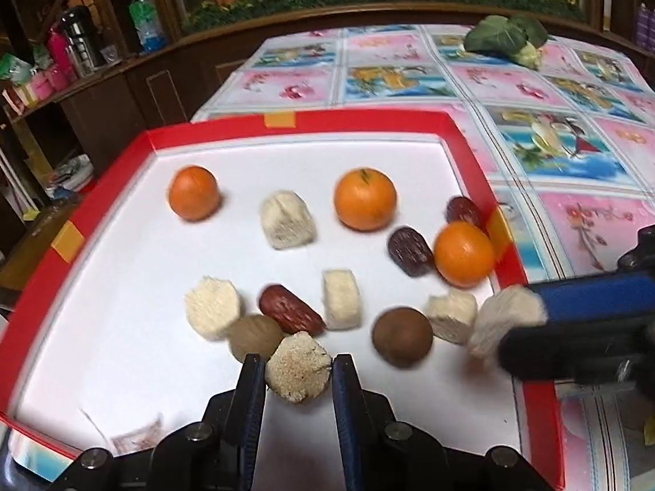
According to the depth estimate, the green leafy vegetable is 0.357 meters from the camera.
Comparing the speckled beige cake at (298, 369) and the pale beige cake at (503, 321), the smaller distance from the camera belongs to the pale beige cake.
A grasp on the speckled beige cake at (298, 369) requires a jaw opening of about 0.023 meters.
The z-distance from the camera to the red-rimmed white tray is 0.254 meters.
